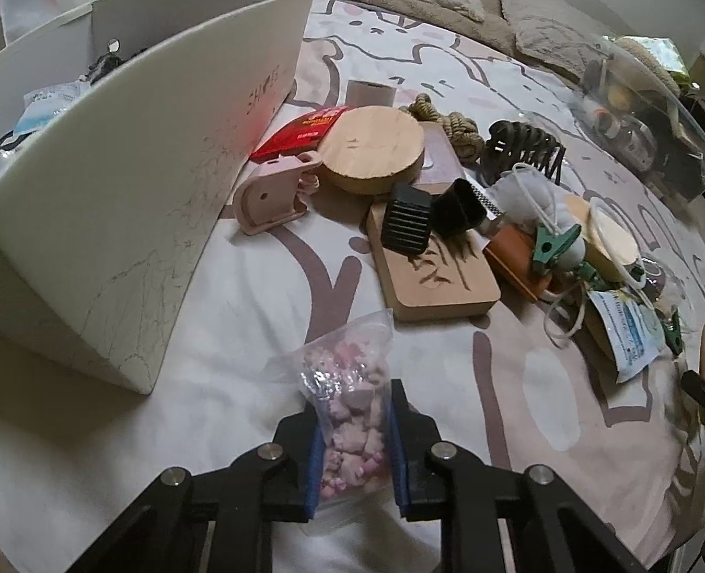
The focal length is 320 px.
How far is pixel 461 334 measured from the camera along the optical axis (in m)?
0.162

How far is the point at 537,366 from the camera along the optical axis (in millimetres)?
160

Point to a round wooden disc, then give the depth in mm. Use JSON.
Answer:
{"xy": [370, 151], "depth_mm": 179}

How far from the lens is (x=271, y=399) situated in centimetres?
12.6

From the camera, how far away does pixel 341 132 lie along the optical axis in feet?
0.617

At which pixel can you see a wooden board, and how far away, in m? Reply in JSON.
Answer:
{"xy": [436, 274], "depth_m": 0.165}

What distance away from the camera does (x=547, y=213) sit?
182 millimetres

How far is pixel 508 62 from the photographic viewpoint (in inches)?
19.97

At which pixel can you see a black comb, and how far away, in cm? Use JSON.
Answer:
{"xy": [407, 219], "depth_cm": 16.0}

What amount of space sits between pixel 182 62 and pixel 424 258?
0.144 meters

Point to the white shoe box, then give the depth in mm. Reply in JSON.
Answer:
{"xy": [112, 222], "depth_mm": 67}

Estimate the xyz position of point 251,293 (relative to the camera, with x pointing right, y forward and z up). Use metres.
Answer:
(-0.050, 0.153, -0.003)

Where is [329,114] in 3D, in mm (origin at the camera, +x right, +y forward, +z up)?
(-16, 201, 120)

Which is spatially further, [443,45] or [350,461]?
[443,45]

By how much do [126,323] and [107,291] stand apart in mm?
19

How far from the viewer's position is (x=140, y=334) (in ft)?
0.326

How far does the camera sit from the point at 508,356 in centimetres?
16.0

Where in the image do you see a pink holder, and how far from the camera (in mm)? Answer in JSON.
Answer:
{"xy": [274, 196], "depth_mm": 168}

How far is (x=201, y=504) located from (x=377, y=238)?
0.493ft

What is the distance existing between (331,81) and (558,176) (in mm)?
250

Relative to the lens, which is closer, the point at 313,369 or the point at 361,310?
the point at 313,369

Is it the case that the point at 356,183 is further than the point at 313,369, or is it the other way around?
the point at 356,183
